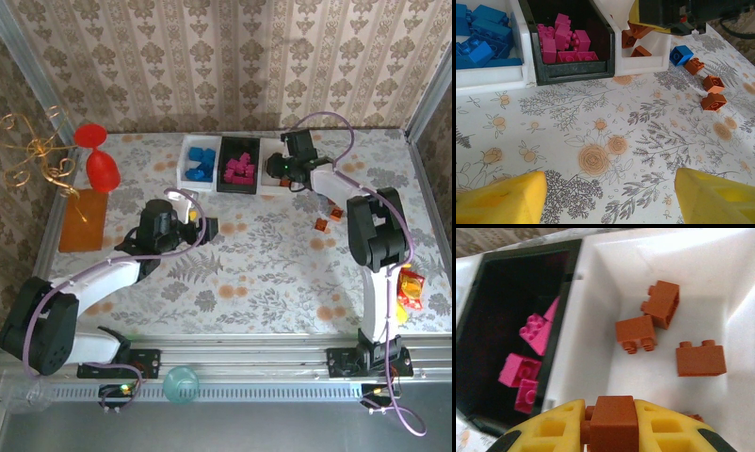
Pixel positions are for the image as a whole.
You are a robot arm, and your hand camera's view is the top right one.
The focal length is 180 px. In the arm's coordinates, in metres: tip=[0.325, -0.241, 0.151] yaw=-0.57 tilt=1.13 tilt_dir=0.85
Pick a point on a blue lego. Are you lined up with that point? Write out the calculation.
Blue lego: pixel (681, 54)
Going straight down, the gripper lands at: (572, 216)
Error right in the picture ~ 0.198 m
Error up in the picture ~ 0.315 m
Picture right, in the arm's axes = (cos(yaw), sin(yaw)) = (cos(-0.57), sin(-0.57)) = (0.842, -0.540)
Picture up, in the arm's axes = (-sin(yaw), cos(yaw)) = (0.540, 0.842)
Move = error right * picture right + error up * picture up = 0.198 * (0.842, -0.540) + 0.315 * (0.540, 0.842) = (0.337, 0.158) m
Target = tip + move = (0.325, -0.241) + (0.337, 0.158) = (0.662, -0.083) m
Length of the move = sqrt(0.337**2 + 0.158**2) = 0.372 m
Lined up (within 0.02 m)? 0.372 >= 0.02, so no
